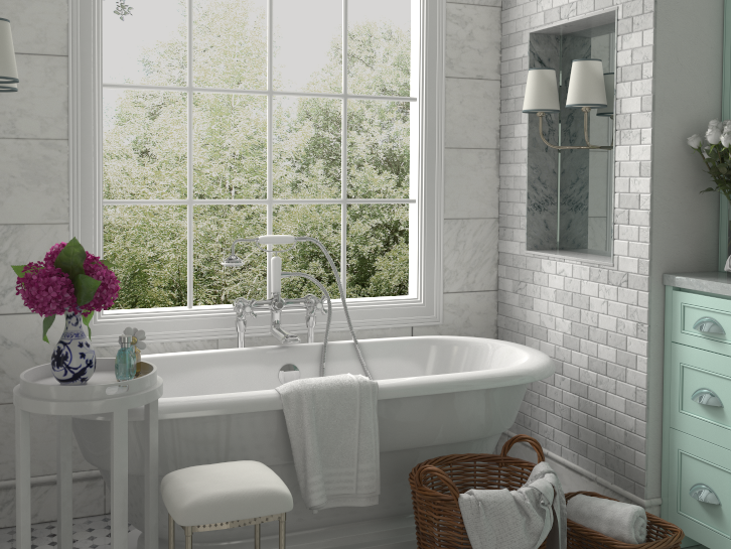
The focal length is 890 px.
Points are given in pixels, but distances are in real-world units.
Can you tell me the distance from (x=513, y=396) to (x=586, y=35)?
5.90ft

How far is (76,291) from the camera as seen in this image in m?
2.77

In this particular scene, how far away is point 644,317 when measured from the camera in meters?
3.66

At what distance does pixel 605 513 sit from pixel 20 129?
2824mm

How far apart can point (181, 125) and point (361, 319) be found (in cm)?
525

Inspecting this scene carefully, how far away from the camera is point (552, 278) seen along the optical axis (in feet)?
14.0

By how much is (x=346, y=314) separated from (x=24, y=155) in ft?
5.20

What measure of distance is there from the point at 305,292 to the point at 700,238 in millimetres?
6398

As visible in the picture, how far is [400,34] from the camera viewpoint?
9.84 metres

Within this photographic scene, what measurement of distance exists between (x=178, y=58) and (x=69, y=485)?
6639 mm

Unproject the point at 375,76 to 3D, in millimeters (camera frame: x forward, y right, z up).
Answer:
(9785, 105, 2203)

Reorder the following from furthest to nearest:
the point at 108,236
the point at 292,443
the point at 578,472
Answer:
1. the point at 108,236
2. the point at 578,472
3. the point at 292,443

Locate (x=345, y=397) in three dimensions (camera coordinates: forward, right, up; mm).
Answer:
(3253, -70, -440)

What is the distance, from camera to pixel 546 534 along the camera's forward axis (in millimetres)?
2929

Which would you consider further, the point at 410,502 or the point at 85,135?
the point at 85,135

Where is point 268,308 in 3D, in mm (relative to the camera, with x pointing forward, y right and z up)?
(4125, -445, -155)

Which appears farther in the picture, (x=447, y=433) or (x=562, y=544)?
(x=447, y=433)

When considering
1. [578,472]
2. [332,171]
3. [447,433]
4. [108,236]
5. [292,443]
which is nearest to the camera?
[292,443]

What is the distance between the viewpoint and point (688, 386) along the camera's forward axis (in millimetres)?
3566

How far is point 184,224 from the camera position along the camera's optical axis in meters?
9.19

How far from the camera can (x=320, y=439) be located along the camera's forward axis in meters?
3.23

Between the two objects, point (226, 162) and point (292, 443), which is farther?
point (226, 162)

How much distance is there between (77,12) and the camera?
3833mm
